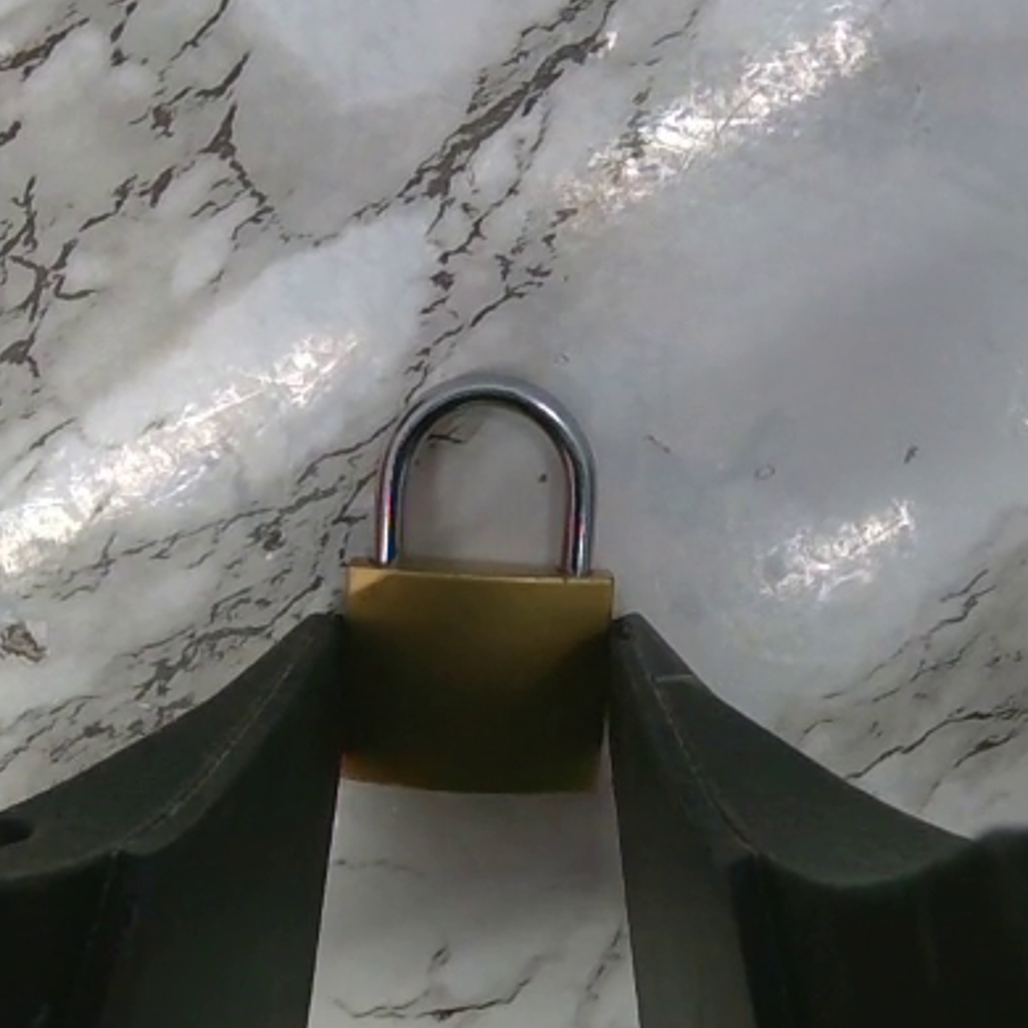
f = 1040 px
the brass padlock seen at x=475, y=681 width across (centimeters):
3.7
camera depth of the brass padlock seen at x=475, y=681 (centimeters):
14.4
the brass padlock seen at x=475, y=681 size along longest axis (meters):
0.059
